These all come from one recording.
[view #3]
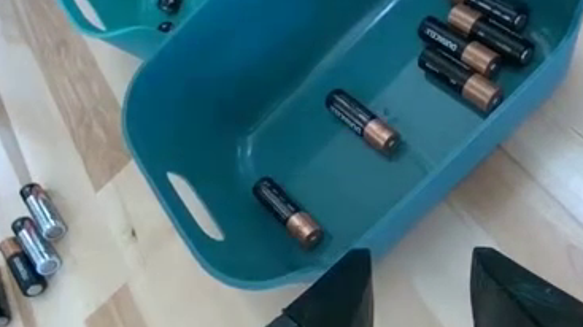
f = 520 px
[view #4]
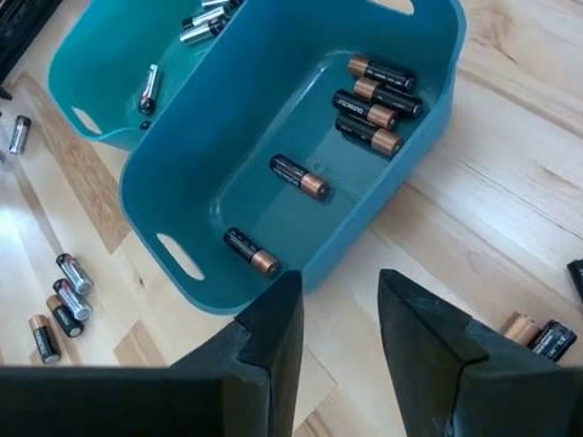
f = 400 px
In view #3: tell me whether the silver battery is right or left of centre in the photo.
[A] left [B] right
[A] left
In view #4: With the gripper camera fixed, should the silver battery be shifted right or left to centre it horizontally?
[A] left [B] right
[B] right
